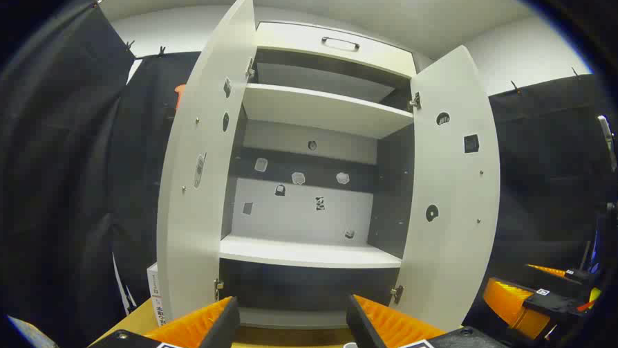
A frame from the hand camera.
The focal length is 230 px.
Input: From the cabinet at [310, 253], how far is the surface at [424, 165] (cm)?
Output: The actual distance between the cabinet at [310, 253] and the surface at [424, 165] is close to 38.6 cm.
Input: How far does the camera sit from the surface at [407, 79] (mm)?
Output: From where the picture was taken, the surface at [407, 79] is about 597 mm away.
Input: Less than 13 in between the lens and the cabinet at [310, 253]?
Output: No
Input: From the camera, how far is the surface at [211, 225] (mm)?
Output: The z-distance from the camera to the surface at [211, 225] is 358 mm.
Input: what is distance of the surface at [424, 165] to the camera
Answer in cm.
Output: The surface at [424, 165] sits 49.8 cm from the camera.
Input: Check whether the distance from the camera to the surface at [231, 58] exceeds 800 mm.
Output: No
